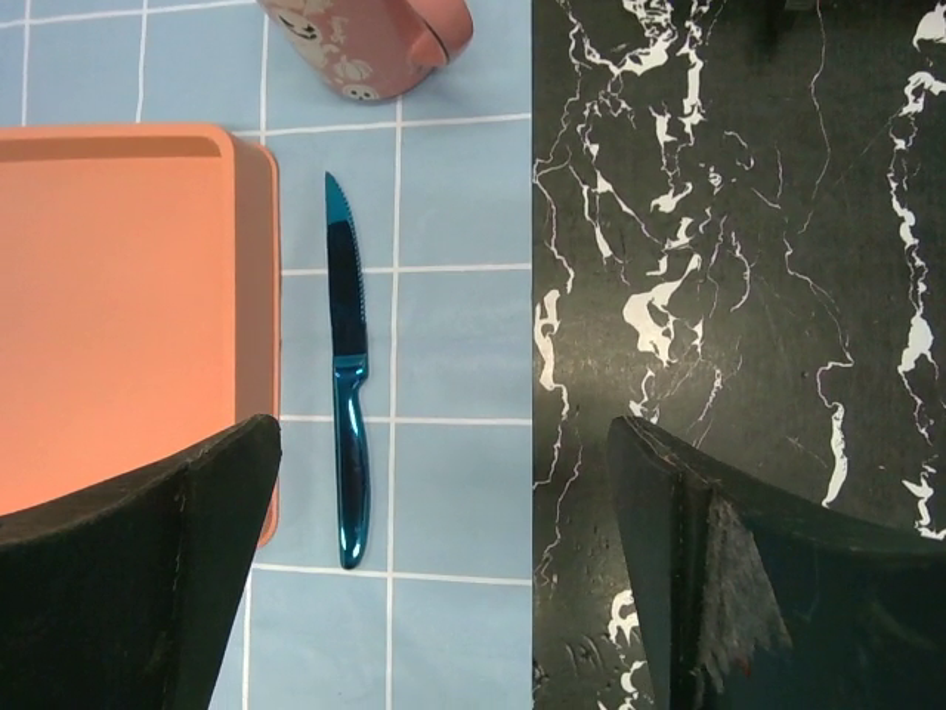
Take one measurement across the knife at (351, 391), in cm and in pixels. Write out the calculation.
Real size ≈ 20.3 cm
Opposite edges: (343, 193), (358, 564)
Apparent size = √((358 − 343)² + (564 − 193)²) = 371 px
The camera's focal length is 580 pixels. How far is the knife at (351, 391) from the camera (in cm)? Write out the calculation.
Distance = focal length × real size ÷ apparent size = 580 × 20.3 ÷ 371 = 31.7 cm
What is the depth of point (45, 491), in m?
0.33
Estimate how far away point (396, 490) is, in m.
0.31
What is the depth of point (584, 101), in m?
0.31
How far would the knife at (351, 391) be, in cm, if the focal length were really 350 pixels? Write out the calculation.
Distance = focal length × real size ÷ apparent size = 350 × 20.3 ÷ 371 = 19.2 cm
